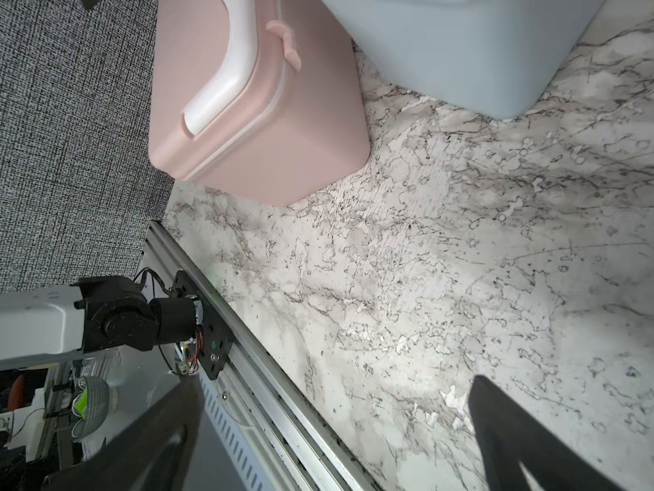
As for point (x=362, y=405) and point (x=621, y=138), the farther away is point (x=362, y=405).
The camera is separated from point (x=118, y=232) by 62 cm.
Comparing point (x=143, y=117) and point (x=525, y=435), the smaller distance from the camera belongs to point (x=525, y=435).
